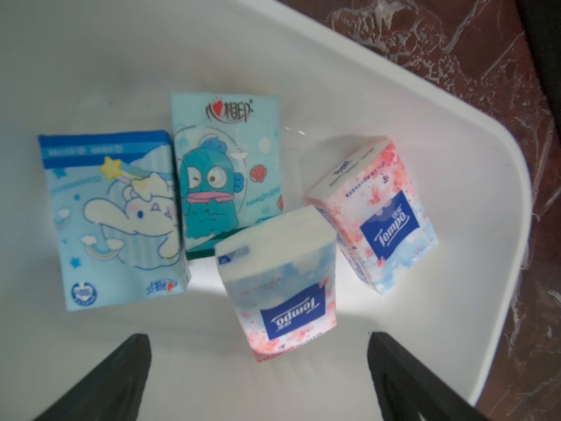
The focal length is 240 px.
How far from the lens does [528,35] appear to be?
21.0 cm

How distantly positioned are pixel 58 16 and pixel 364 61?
14.3 centimetres

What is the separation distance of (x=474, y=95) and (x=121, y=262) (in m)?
0.269

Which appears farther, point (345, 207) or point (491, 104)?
point (491, 104)

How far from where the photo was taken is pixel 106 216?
0.307 feet

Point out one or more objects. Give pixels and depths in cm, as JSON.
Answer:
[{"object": "pink packet", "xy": [279, 285], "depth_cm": 10.1}, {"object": "blue packet", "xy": [112, 219], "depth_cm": 9.5}, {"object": "teal packet", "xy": [224, 167], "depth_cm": 10.8}]

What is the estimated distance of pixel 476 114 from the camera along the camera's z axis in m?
0.115

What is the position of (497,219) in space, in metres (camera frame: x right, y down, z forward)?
(0.115, 0.004, 0.138)

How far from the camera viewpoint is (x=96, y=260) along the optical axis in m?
0.095

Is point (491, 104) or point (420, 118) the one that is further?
point (491, 104)

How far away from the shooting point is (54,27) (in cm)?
10.3

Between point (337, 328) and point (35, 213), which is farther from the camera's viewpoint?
point (337, 328)

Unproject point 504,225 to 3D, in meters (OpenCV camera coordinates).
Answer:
(0.117, 0.007, 0.136)

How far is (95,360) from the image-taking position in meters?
0.125

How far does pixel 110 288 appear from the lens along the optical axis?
9.8 centimetres

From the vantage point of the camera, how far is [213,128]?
0.103 m

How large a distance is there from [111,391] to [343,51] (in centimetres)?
13.2

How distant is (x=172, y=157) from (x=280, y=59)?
0.201 feet
